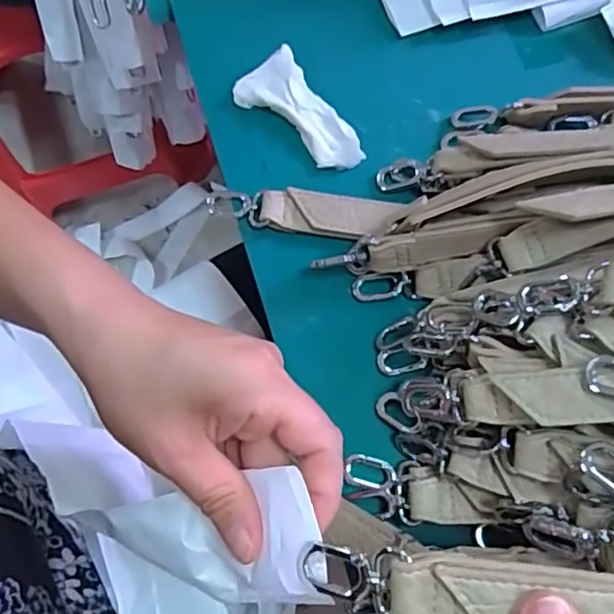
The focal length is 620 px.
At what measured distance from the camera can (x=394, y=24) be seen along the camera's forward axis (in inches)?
16.67

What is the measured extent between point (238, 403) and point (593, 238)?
19.9 cm

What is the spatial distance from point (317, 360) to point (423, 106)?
0.614 ft

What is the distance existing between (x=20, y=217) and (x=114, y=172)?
33.81 inches

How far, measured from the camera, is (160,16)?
46.3 centimetres

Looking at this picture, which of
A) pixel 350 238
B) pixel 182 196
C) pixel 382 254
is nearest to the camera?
pixel 382 254

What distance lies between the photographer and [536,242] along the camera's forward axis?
324 millimetres

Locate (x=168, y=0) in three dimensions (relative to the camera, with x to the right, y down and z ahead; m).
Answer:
(-0.101, -0.224, 0.453)

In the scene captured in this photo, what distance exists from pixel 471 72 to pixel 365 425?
0.814 ft

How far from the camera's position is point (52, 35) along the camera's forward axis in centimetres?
64.3

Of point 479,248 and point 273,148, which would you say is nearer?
point 479,248

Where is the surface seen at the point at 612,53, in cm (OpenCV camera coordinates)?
(20.9, -17.3, 41.9)

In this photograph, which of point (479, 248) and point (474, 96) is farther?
point (474, 96)

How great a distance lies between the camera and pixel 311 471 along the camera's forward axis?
0.774 ft

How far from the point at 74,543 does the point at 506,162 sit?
343mm

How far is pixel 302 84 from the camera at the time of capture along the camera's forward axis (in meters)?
0.414

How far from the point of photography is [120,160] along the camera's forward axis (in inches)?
35.74

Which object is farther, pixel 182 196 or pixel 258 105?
pixel 182 196

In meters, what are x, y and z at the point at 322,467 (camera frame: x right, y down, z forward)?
(0.006, 0.061, 0.235)

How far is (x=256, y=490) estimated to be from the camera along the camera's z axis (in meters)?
0.232

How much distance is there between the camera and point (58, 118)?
55.11 inches

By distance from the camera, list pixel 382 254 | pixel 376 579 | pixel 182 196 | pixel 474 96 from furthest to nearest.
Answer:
pixel 182 196, pixel 474 96, pixel 382 254, pixel 376 579

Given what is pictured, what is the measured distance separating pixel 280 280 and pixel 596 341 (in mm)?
185
